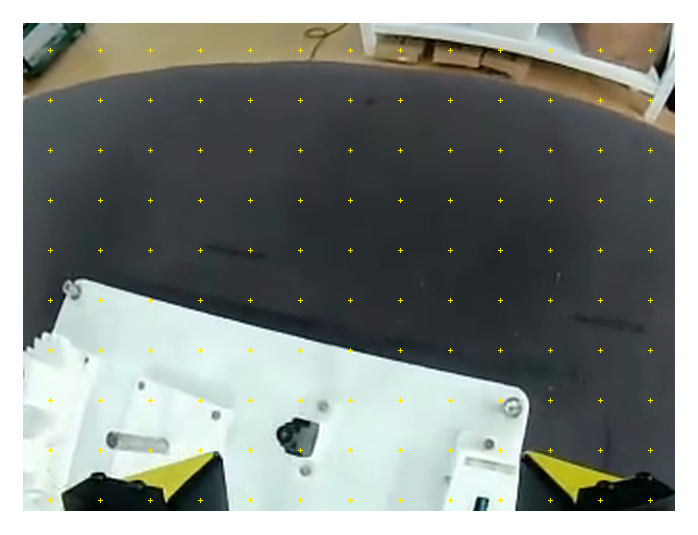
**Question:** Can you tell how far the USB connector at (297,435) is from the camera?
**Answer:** 14cm from the camera.

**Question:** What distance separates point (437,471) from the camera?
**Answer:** Somewhere near 16cm.

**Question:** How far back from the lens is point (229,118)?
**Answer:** Somewhere near 29cm.

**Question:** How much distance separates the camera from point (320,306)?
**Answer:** Roughly 21cm from the viewpoint.

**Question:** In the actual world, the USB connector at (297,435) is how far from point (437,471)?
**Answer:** Approximately 7cm.

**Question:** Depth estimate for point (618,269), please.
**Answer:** About 20cm.

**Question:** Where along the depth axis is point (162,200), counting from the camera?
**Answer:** Point (162,200) sits about 27cm away.

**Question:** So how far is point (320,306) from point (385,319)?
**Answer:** roughly 4cm

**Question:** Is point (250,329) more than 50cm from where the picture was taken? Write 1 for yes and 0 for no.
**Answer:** 0

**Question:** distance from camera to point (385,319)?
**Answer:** Roughly 21cm from the viewpoint.

